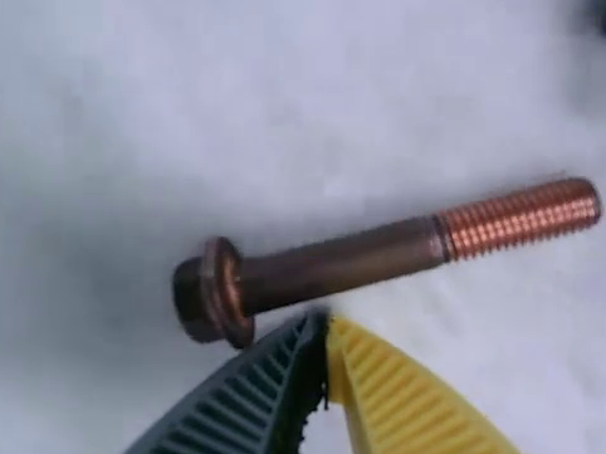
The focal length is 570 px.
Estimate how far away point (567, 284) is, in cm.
11.5
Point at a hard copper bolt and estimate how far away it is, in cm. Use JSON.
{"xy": [377, 255], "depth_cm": 10.6}
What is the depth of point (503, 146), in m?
0.099
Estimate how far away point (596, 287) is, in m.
0.116
